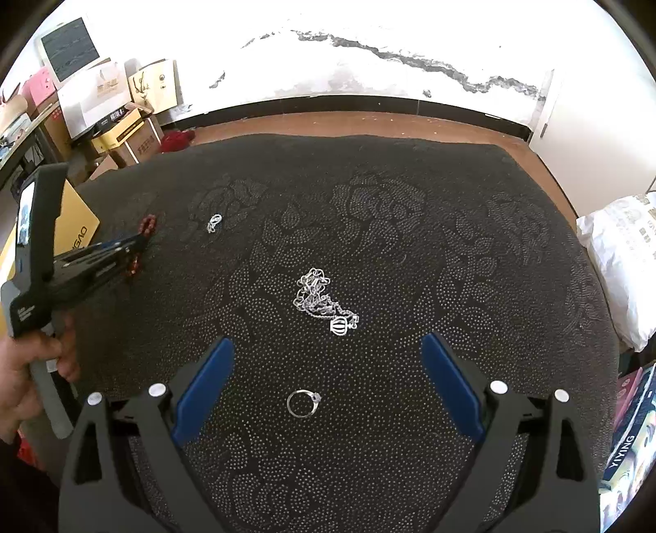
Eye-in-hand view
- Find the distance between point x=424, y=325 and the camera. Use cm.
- 16.7 centimeters.
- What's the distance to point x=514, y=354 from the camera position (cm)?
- 14.5 centimeters.
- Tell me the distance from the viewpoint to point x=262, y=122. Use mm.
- 1249 millimeters.
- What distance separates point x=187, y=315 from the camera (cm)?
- 18.0 centimeters.
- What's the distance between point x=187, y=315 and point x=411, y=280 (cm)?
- 18.1 centimeters.
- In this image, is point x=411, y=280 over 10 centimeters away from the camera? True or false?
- True.
